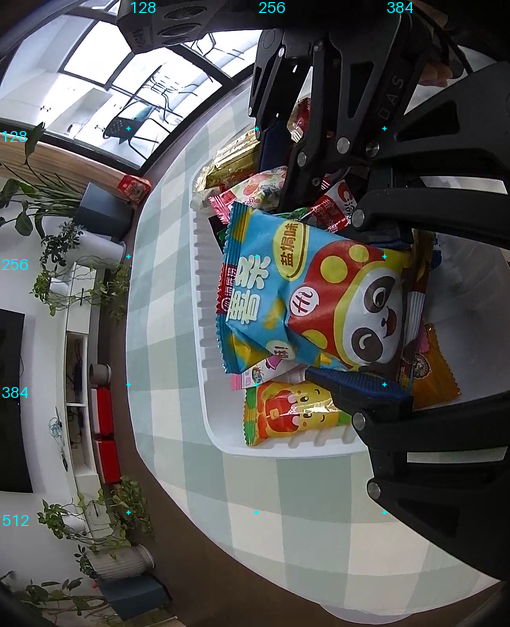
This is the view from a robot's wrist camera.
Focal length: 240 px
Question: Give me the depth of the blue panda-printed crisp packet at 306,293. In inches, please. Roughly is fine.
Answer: 3

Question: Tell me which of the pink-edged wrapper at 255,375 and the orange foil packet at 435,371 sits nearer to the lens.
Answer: orange foil packet

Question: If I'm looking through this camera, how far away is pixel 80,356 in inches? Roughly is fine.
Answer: 59

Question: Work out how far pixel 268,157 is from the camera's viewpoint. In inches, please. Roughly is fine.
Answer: 5

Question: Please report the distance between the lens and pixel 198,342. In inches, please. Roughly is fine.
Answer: 7

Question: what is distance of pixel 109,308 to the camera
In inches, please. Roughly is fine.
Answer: 69

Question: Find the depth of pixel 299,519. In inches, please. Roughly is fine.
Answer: 5

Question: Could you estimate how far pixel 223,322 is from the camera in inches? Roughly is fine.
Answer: 5

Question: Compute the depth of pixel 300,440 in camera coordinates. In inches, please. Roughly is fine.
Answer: 5

